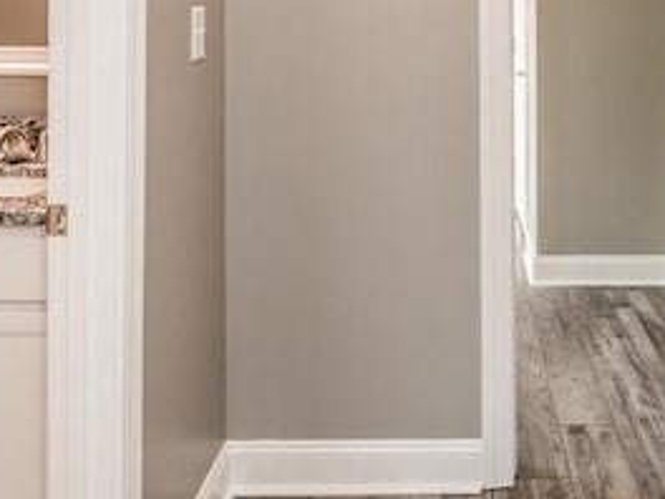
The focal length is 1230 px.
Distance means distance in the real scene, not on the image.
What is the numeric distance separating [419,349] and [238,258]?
550mm

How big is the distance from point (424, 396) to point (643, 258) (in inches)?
120

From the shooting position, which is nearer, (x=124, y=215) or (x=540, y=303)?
(x=124, y=215)

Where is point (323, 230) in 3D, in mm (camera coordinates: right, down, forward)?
(-25, -52, 3317)

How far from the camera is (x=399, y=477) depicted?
3372 millimetres

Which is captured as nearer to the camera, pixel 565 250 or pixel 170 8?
pixel 170 8

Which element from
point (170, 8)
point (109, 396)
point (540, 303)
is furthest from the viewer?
point (540, 303)

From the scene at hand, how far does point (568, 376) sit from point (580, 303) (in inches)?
49.9

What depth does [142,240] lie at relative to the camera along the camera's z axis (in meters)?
2.20

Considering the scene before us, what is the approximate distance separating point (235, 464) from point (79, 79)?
1604mm

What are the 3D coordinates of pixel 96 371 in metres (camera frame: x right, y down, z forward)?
(-0.39, 0.20, 2.06)

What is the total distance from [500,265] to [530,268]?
3060 mm

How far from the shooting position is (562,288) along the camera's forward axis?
19.9ft

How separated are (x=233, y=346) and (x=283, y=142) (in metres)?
0.57

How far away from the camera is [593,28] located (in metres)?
5.97

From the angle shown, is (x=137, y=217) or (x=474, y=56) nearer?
(x=137, y=217)

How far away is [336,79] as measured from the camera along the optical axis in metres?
3.28

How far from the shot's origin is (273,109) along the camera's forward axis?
3.27 m

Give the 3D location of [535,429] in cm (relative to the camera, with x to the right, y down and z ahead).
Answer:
(62, 55, 387)

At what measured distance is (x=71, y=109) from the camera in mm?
2018

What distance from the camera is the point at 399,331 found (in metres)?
3.36

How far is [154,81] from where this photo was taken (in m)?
2.33

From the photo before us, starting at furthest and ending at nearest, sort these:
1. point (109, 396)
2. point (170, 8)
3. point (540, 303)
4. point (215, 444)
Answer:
point (540, 303) > point (215, 444) > point (170, 8) > point (109, 396)
